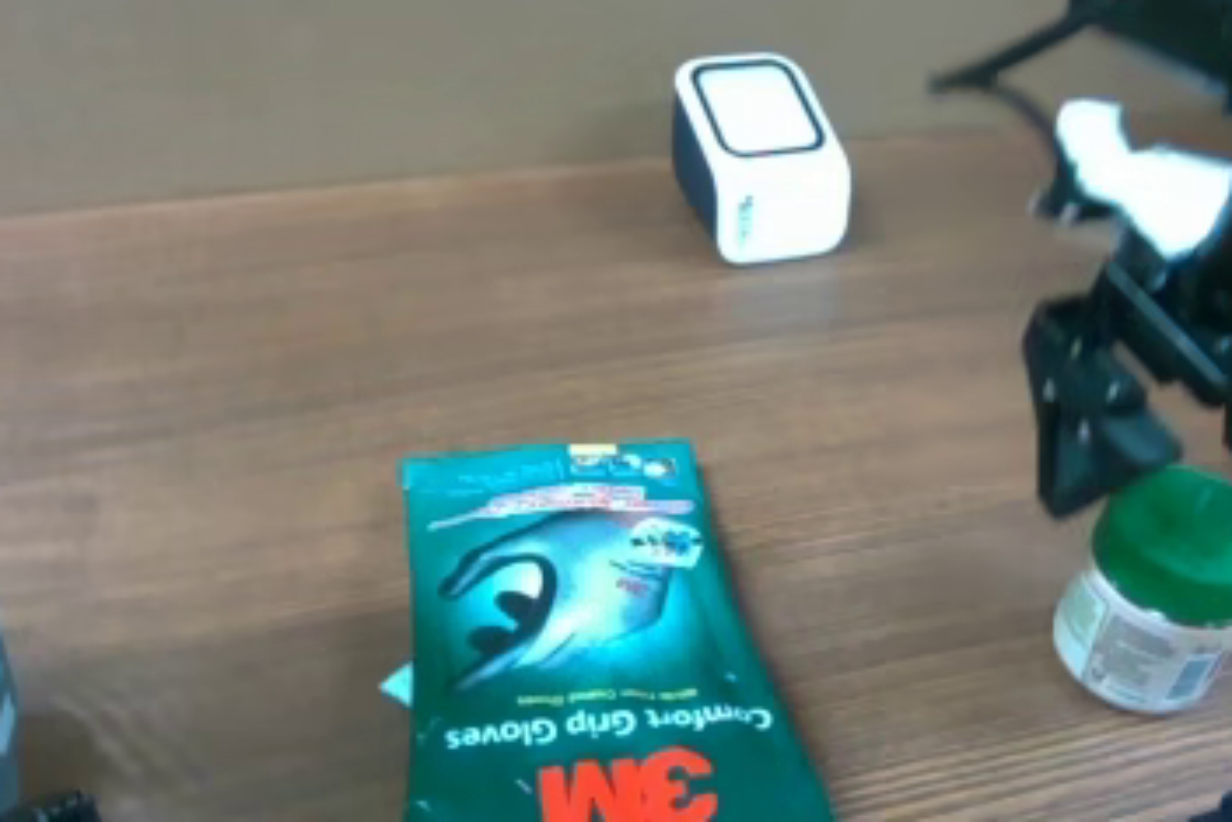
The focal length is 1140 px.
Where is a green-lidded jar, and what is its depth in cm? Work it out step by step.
Pixel: (1188, 543)
Edge pixels: (1100, 697), (1227, 480)
Span in the image = √((1227 − 1100)² + (697 − 480)²) = 251 px
True span ≈ 10.0 cm
Distance from the camera = focal length × true span / span in the image = 1140 × 10.0 / 251 = 45.4 cm
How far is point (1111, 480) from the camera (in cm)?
39.4
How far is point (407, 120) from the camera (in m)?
0.742
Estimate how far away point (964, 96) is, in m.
0.855
